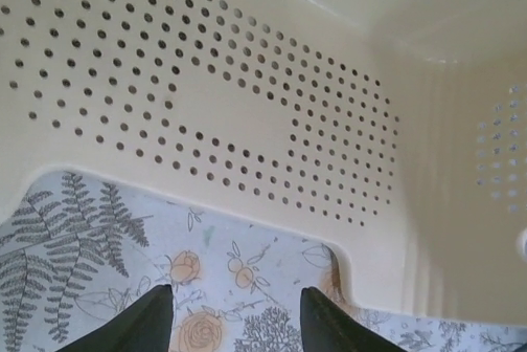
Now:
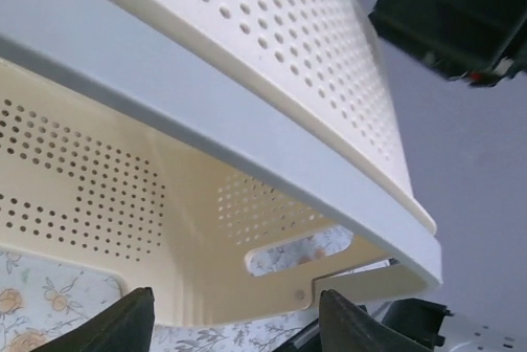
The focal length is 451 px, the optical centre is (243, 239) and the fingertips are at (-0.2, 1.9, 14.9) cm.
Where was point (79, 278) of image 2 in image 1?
[272, 246]
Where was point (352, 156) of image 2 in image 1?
out of view
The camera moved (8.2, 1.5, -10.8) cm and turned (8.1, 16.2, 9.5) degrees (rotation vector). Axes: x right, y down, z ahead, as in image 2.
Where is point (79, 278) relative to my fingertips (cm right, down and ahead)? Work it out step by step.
In image 1: (272, 246)
Lens distortion: small
Without the rotation = (272, 246) rotated by (-8.1, -16.2, -9.5) degrees = (149, 317)
Shift in x = 149 - 79 = 70 px
Pixels from centre = 149 - 243 = -94 px
Depth = (focal length · move right - pixels from centre · move ahead) / shift = (451 · 8.2 - (-94) · (-10.8)) / 70 = (3698.2 - 1015.2) / 70 = 2683 / 70 = 38.3 cm
Right of the camera = (x - centre x) · depth / focal length = (79 - 243) · 38.3 / 451 = -13.9 cm
Down from the camera = (y - centre y) · depth / focal length = (278 - 239) · 38.3 / 451 = 3.3 cm
Offset = (right, down, depth) - fingertips = (-13.9, 3.3, 38.3) - (-0.2, 1.9, 14.9) = (-13.7, 1.4, 23.4) cm
If I closed now, would that point be between the fingertips? no
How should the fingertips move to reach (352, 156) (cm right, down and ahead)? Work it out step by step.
In image 1: out of view, so can't triangulate
Depth ≈ 19.1 cm
Right of the camera = (x - centre x) · depth / focal length = (352 - 243) · 19.1 / 451 = 4.6 cm
Down from the camera = (y - centre y) · depth / focal length = (156 - 239) · 19.1 / 451 = -3.5 cm
Offset = (right, down, depth) - fingertips = (4.6, -3.5, 19.1) - (-0.2, 1.9, 14.9) = (4.8, -5.4, 4.2) cm
If I closed now, would that point be between the fingertips? no
